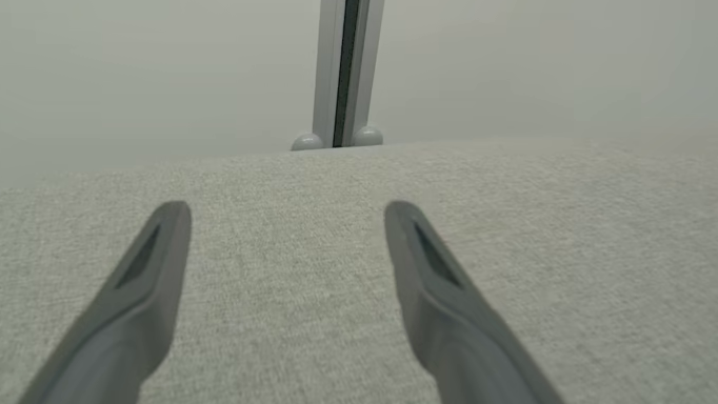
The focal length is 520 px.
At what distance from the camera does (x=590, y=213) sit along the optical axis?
0.815 ft

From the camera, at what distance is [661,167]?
308mm

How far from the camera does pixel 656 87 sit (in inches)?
30.95

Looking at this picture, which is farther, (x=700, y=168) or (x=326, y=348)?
(x=700, y=168)

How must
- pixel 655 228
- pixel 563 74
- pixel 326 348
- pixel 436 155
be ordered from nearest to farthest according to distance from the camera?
pixel 326 348 → pixel 655 228 → pixel 436 155 → pixel 563 74

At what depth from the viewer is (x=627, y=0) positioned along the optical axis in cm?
69.2

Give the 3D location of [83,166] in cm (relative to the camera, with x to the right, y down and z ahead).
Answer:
(-29.8, -3.8, 52.5)

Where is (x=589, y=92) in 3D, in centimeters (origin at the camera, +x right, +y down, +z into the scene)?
(31.9, -15.4, 74.8)

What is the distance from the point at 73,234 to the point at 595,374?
0.633 feet

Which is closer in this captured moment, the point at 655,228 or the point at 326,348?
the point at 326,348

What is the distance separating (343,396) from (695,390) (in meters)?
0.102

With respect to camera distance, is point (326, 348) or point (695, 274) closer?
point (326, 348)

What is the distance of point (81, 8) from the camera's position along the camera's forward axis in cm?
45.7

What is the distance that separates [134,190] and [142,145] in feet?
1.102

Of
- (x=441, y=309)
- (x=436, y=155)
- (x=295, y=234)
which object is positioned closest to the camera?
(x=441, y=309)

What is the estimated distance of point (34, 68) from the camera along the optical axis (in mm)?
466

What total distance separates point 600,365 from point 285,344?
94mm

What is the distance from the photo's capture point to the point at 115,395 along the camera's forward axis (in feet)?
0.217

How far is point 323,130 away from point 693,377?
1.675 ft

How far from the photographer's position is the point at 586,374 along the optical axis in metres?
0.159

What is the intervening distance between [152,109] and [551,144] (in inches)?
15.77

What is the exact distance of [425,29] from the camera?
618 mm

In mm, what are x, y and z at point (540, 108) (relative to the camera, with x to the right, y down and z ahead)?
(248, -129, 735)
